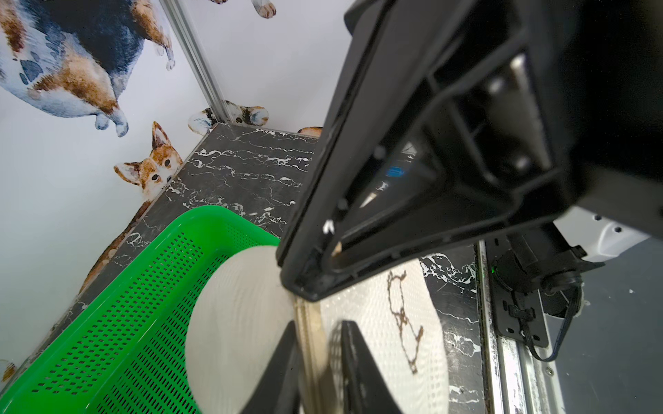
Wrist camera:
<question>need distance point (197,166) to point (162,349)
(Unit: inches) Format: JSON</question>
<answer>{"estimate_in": 15.7}</answer>
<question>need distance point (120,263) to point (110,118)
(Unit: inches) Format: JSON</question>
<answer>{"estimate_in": 10.9}</answer>
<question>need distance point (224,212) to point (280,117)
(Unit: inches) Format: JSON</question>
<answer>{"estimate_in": 15.2}</answer>
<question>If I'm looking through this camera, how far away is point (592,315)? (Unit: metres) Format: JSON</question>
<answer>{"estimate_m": 0.377}</answer>
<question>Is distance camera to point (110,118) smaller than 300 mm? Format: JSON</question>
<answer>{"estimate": false}</answer>
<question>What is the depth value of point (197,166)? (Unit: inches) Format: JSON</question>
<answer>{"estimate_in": 24.1}</answer>
